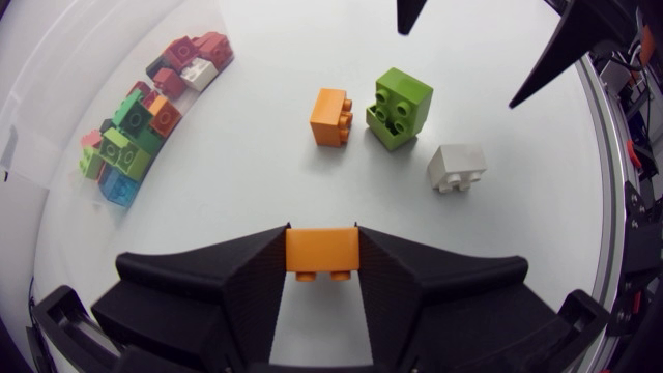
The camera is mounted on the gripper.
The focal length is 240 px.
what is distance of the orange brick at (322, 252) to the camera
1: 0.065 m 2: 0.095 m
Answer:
2
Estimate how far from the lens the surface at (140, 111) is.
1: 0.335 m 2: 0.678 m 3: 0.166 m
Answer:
3
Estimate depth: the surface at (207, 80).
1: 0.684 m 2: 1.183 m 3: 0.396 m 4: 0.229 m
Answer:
4
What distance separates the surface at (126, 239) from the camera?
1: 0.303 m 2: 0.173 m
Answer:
2
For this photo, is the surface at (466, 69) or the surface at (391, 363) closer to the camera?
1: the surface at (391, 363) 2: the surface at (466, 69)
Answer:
1
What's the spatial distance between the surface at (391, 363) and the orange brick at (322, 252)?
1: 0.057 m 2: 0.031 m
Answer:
1
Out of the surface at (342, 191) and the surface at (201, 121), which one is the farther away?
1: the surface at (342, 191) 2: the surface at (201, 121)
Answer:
2
